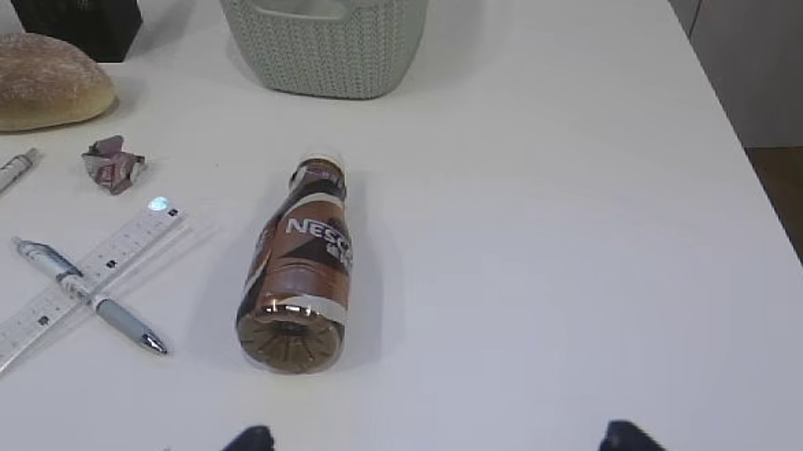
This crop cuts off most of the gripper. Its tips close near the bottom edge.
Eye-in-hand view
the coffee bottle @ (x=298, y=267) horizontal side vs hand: Left
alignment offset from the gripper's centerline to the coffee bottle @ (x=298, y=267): 6.8 centimeters to the left and 5.8 centimeters down
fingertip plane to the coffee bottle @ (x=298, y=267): 23.5 centimeters
